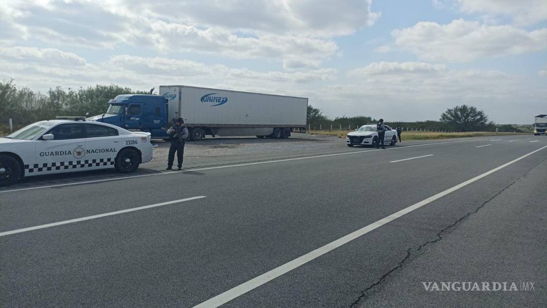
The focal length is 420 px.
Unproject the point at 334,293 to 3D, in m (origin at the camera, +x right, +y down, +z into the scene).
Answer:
(0.54, 1.24, 3.75)

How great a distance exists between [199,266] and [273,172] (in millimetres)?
7552

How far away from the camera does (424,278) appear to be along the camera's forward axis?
4.11 meters

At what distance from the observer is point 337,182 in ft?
33.4

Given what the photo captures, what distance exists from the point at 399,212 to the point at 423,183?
3644mm

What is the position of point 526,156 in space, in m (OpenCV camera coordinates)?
(11.62, 0.12, 19.30)

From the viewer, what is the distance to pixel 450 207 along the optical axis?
7.51m

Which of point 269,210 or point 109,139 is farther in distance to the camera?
point 109,139

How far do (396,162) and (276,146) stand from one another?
35.1 ft

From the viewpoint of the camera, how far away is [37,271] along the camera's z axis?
411cm

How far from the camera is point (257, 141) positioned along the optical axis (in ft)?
95.8

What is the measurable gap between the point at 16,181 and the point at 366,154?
1419 cm

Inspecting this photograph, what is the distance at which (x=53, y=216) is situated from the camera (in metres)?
6.34

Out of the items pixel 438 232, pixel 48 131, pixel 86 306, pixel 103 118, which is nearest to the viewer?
pixel 86 306

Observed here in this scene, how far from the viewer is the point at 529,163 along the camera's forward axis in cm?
1582

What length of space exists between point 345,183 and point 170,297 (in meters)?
7.06

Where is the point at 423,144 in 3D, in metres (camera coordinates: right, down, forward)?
(10.59, -0.69, 29.64)

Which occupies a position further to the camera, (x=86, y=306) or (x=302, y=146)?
(x=302, y=146)

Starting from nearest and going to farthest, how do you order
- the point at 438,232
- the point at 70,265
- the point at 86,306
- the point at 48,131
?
the point at 86,306
the point at 70,265
the point at 438,232
the point at 48,131

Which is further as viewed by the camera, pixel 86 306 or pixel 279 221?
pixel 279 221

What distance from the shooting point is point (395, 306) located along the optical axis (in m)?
3.51

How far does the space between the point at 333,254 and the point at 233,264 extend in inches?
45.4

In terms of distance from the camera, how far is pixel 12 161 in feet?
29.6
